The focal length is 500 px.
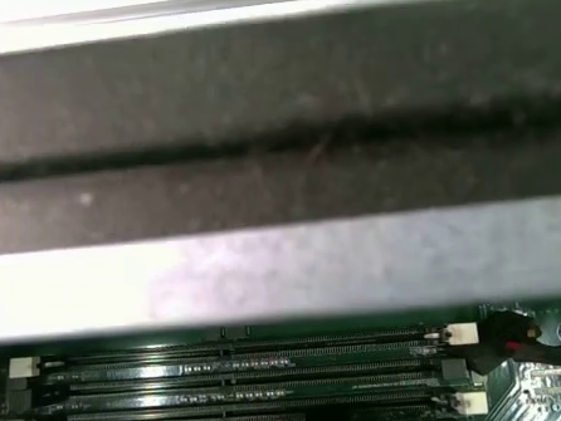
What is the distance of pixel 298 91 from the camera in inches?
1.17

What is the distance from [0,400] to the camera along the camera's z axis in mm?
181

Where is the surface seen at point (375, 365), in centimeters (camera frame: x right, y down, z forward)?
(3.2, 5.2, 16.3)

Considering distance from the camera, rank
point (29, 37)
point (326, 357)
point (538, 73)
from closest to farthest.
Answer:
point (538, 73) → point (326, 357) → point (29, 37)

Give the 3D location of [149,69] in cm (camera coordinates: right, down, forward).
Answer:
(-0.8, -0.9, 3.1)

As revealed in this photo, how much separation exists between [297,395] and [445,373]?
0.165 ft

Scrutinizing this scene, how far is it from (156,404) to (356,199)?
16.4cm

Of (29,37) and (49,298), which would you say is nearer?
(49,298)

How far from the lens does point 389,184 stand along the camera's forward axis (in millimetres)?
29

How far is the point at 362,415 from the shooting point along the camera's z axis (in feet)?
0.53

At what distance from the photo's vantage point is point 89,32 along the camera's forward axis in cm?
24.0

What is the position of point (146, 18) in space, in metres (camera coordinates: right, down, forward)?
(-0.062, -0.090, 0.238)

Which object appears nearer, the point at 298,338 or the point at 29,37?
the point at 298,338

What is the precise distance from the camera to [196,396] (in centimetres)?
17.0

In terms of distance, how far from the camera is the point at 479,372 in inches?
5.64

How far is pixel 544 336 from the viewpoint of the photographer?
16.2 centimetres

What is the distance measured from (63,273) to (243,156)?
0.043ft

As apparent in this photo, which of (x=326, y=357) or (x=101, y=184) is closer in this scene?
(x=101, y=184)

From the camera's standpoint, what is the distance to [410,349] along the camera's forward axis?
0.530 feet

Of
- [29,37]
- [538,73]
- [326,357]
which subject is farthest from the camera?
[29,37]

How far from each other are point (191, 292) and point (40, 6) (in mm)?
262
